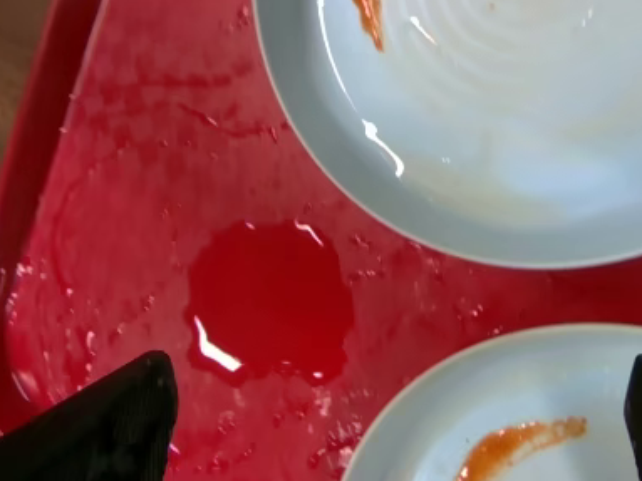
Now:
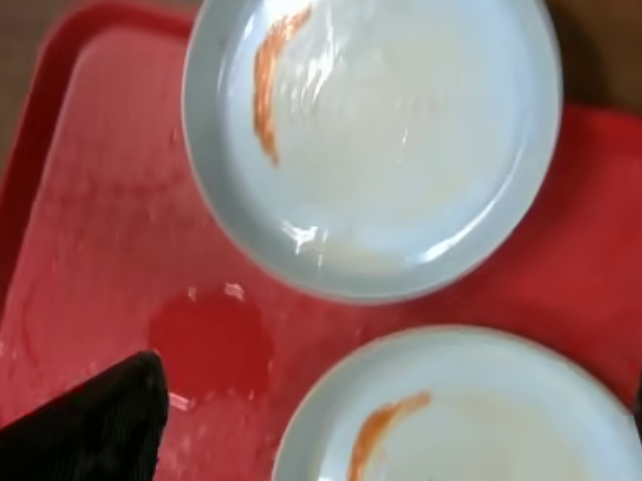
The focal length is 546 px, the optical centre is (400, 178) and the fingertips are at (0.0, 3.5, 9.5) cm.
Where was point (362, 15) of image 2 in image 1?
out of view
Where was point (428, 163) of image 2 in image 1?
[625, 56]
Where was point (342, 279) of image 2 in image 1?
[462, 228]
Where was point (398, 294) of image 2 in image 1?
[548, 264]
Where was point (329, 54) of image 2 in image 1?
out of view
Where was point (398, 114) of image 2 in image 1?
out of view
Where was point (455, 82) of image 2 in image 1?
out of view
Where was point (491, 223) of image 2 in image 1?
out of view
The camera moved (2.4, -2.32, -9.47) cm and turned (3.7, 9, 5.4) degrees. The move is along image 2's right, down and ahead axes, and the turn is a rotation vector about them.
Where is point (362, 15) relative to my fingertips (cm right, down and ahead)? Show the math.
Match in image 1: out of view, so can't triangulate
Depth by eye ≈ 25.7 cm
Right of the camera = (x - centre x) · depth / focal length = (362 - 400) · 25.7 / 546 = -1.8 cm
Down from the camera = (y - centre y) · depth / focal length = (15 - 178) · 25.7 / 546 = -7.7 cm
From the fingertips = (right, down, depth) - fingertips = (-1.8, -7.7, 25.7) - (0.0, 3.5, 9.5) = (-1.8, -11.2, 16.2) cm
Would closing now pinch that exact spot? no
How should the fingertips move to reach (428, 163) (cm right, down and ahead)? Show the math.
Match in image 1: (625, 56)
Lens distortion: small
Corrected for the turn = (625, 56) rotated by (-3.7, -9, -5.4) degrees = (518, 82)
Parallax in x = 518 - 428 = 90 px
Pixels from centre = 518 - 400 = 118 px
Depth = (focal length · move right - pixels from centre · move ahead) / parallax = (546 · 2.4 - 118 · (-9.47)) / 90 = (1310.4 - (-1117.46)) / 90 = 2427.86 / 90 = 27.0 cm
Right of the camera = (x - centre x) · depth / focal length = (428 - 400) · 27.0 / 546 = 1.4 cm
Down from the camera = (y - centre y) · depth / focal length = (163 - 178) · 27.0 / 546 = -0.7 cm
From the fingertips = (right, down, depth) - fingertips = (1.4, -0.7, 27.0) - (0.0, 3.5, 9.5) = (1.4, -4.2, 17.5) cm
Would closing now pinch that exact spot? no
